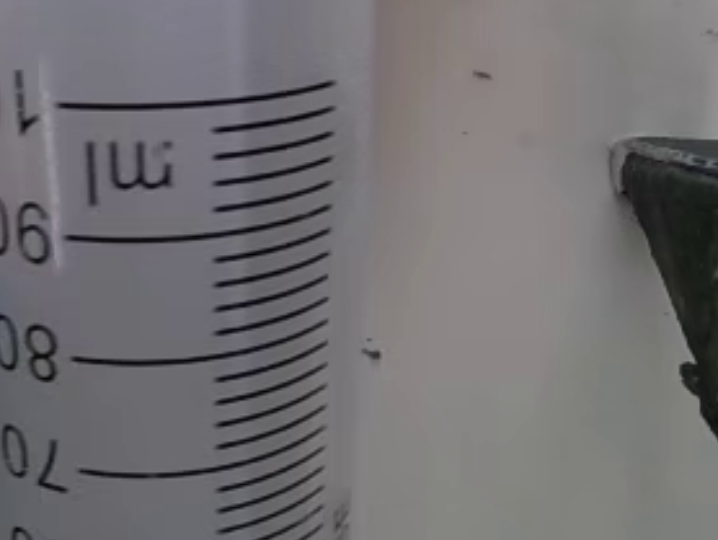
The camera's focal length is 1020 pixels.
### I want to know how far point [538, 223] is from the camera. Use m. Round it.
0.12

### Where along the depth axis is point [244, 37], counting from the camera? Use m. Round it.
0.08

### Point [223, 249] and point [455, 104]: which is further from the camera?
point [455, 104]

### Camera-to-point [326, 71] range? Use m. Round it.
0.08

